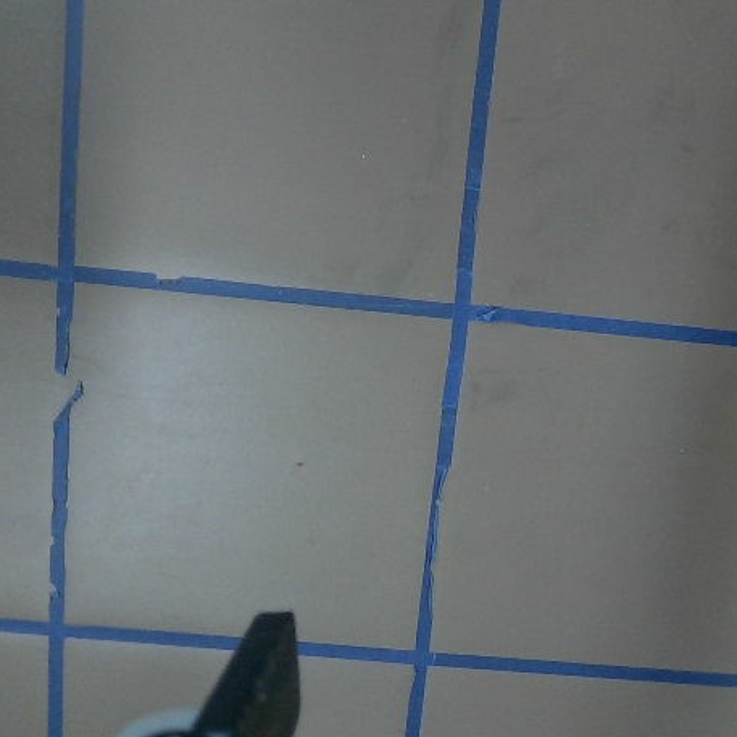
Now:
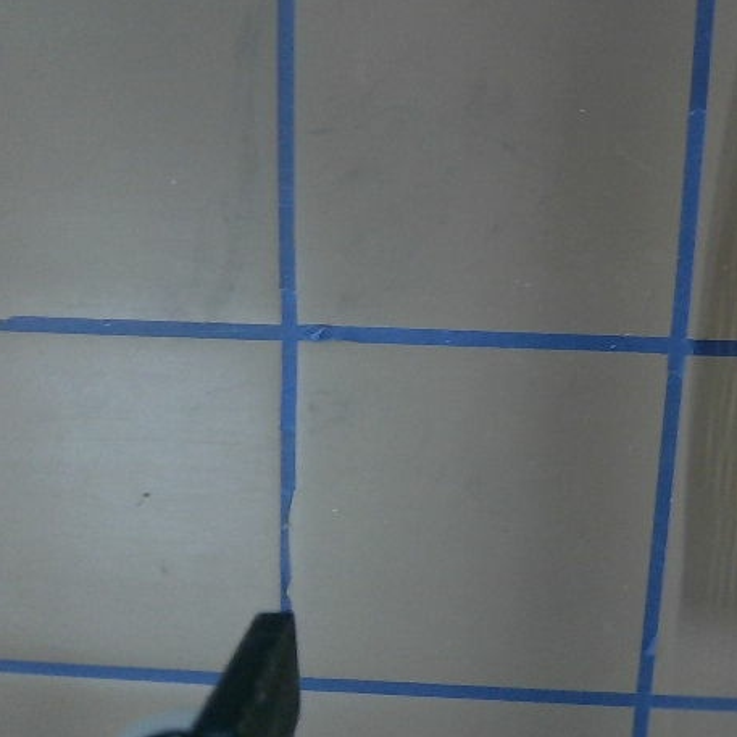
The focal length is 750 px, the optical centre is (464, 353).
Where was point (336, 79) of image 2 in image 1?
[535, 73]
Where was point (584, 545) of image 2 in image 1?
[719, 532]
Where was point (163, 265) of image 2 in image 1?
[345, 237]
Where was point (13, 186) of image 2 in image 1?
[201, 147]
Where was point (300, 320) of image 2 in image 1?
[473, 300]
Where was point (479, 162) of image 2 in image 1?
[660, 162]
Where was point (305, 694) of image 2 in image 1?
[435, 670]
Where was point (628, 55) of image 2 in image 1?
out of view
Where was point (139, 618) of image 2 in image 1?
[275, 589]
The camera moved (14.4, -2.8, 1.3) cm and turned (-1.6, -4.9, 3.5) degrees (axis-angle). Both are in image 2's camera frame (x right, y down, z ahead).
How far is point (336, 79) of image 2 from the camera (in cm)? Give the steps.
Match in image 1: (535, 73)
Lens distortion: small
Without the rotation = (535, 73) rotated by (1.6, 4.9, -3.5) degrees = (583, 40)
Parallax in x = 583 - 336 = 247 px
Pixels from centre = 583 - 464 = 119 px
Depth = (focal length · move right - pixels from centre · move ahead) / parallax = (750 · 14.4 - 119 · 1.3) / 247 = (10800 - 154.7) / 247 = 10645.3 / 247 = 43.1 cm
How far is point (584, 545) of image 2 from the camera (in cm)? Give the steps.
Match in image 1: (719, 532)
Lens distortion: small
Without the rotation = (719, 532) rotated by (1.6, 4.9, -3.5) degrees = (801, 497)
Parallax in x = 801 - 584 = 217 px
Pixels from centre = 801 - 464 = 337 px
Depth = (focal length · move right - pixels from centre · move ahead) / parallax = (750 · 14.4 - 337 · 1.3) / 217 = (10800 - 438.1) / 217 = 10361.9 / 217 = 47.8 cm
